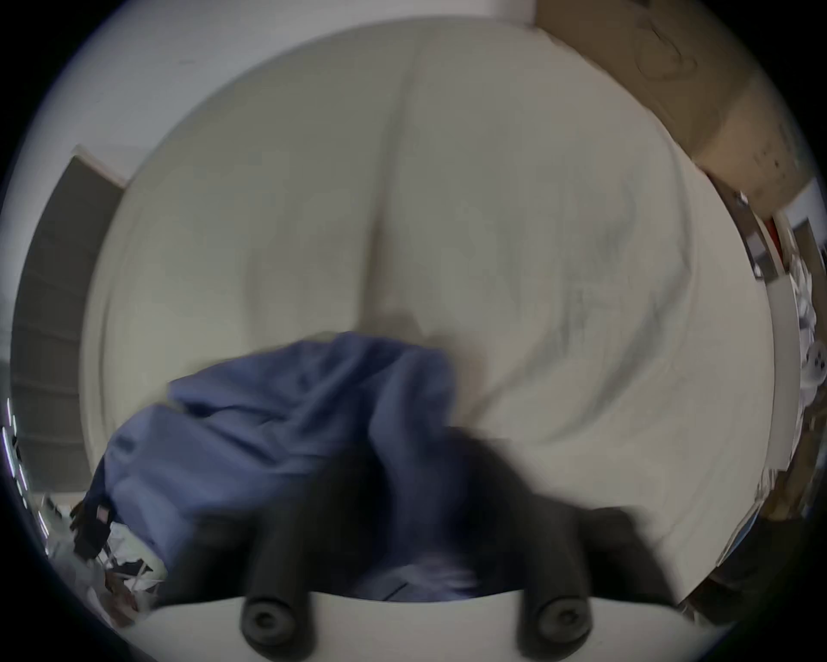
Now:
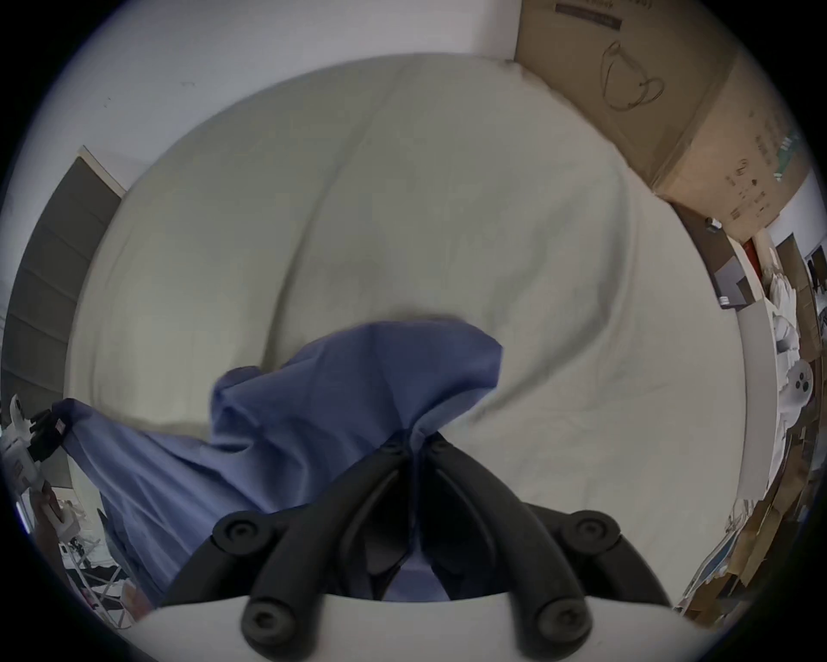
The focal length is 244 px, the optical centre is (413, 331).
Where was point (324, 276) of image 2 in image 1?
[430, 212]
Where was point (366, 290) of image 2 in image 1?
[489, 228]
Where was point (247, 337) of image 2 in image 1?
[326, 290]
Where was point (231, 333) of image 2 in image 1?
[299, 287]
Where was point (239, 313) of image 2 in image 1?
[309, 262]
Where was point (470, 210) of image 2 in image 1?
[569, 159]
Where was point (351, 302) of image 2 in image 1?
[473, 242]
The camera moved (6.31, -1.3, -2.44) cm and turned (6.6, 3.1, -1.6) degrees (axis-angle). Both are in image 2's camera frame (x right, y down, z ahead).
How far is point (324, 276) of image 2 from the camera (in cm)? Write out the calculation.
In image 1: (430, 212)
Lens distortion: too large to triangulate
Estimated depth ~ 15.3 cm
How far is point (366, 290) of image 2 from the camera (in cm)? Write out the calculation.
In image 1: (489, 228)
Lens distortion: too large to triangulate
Estimated depth ~ 14.8 cm
